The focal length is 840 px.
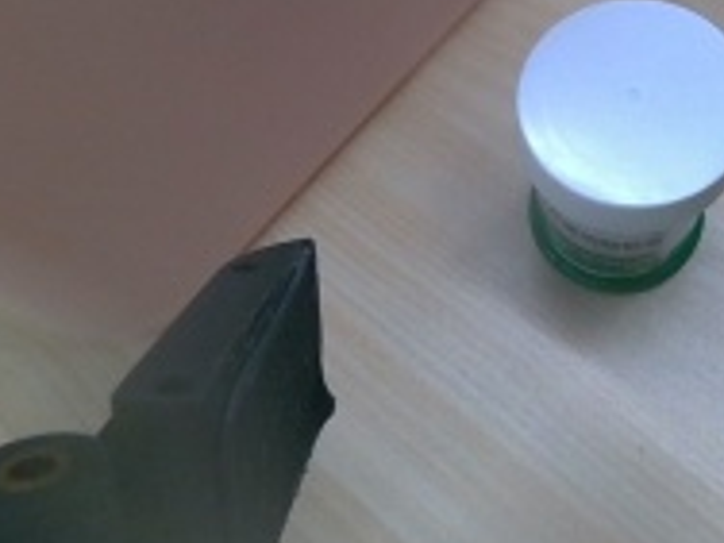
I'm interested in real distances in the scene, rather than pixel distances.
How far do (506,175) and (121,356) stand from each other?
9.7cm

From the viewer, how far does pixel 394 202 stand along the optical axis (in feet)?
0.65

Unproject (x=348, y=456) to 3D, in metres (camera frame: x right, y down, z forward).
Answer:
(-0.002, 0.040, 0.184)

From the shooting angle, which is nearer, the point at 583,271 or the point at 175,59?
the point at 175,59

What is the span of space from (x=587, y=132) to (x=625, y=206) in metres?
0.01

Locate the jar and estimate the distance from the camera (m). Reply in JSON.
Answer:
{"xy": [637, 140], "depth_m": 0.132}

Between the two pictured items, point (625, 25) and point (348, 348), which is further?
point (348, 348)

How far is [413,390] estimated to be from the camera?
185 millimetres

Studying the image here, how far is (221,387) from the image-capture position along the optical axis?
0.07 meters

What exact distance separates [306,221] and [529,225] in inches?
2.07

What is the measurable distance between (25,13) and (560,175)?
3.15 inches

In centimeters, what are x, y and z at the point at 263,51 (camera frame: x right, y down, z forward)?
(-1.7, -4.0, 15.7)

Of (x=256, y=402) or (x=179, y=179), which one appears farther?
(x=179, y=179)

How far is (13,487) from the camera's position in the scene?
68 millimetres

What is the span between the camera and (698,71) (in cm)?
13.4

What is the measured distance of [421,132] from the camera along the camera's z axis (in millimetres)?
202

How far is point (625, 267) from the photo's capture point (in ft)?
0.55

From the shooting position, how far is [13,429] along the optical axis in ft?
0.66
